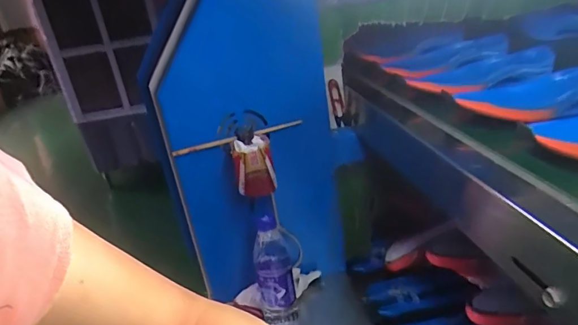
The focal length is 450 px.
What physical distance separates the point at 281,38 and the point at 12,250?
0.678 metres

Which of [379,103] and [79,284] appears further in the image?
[379,103]

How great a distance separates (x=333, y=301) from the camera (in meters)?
0.886

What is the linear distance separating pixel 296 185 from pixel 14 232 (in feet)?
2.360

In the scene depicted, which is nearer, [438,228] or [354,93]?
[354,93]

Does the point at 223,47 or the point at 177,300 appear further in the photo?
the point at 223,47

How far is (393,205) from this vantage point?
2.989 feet

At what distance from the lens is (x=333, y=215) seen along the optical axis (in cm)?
91.8

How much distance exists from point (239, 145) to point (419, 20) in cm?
39.7

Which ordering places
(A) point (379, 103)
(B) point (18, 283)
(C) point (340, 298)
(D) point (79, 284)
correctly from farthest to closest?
(C) point (340, 298)
(A) point (379, 103)
(D) point (79, 284)
(B) point (18, 283)

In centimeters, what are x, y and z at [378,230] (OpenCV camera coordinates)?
(19.7, 15.0, 99.2)

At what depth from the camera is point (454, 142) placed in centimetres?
56.6

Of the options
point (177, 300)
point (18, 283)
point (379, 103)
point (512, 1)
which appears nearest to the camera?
point (18, 283)

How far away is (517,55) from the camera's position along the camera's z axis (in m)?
0.695

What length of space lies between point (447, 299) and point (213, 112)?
2.130 ft

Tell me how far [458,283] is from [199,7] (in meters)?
0.736

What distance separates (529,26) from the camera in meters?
0.831

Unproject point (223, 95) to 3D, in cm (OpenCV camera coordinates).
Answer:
(-14.8, -15.1, 101.6)

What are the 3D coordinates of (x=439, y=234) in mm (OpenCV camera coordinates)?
(310, 149, 923)

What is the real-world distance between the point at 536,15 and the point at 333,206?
1.713ft

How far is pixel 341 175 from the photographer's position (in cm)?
87.7

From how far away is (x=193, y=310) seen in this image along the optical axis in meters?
0.333

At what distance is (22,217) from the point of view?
0.712 feet
